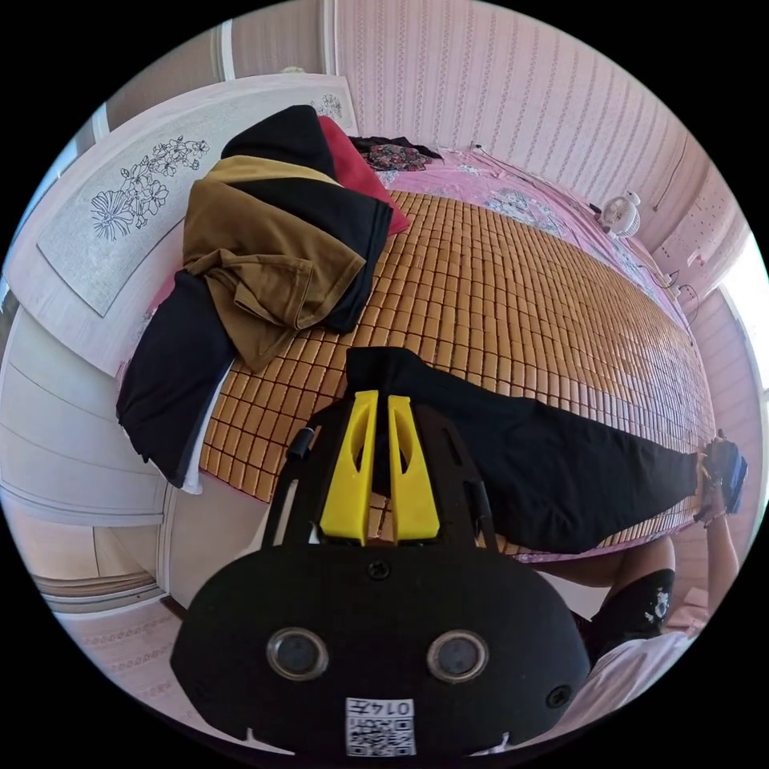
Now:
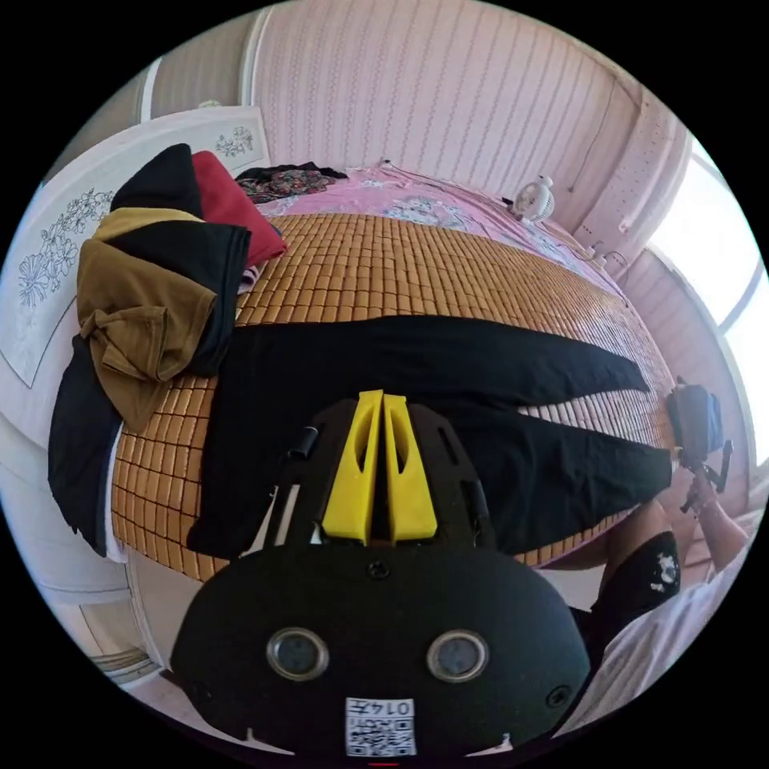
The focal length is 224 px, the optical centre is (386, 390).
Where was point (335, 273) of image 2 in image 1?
[452, 259]
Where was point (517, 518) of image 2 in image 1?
[573, 502]
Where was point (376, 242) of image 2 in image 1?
[483, 235]
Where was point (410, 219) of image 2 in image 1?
[510, 215]
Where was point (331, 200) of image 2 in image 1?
[431, 181]
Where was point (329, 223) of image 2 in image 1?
[437, 206]
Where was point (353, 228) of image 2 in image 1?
[461, 216]
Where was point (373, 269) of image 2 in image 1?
[485, 262]
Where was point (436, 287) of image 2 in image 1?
[537, 290]
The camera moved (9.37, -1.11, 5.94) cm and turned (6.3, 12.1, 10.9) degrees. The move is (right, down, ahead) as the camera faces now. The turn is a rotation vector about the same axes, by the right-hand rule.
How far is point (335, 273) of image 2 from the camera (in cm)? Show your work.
Same point in image 1: (452, 259)
Lens distortion: too large to triangulate
Depth ~ 38.5 cm
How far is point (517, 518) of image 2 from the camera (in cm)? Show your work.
Same point in image 1: (573, 502)
Lens distortion: too large to triangulate
Depth ~ 21.7 cm
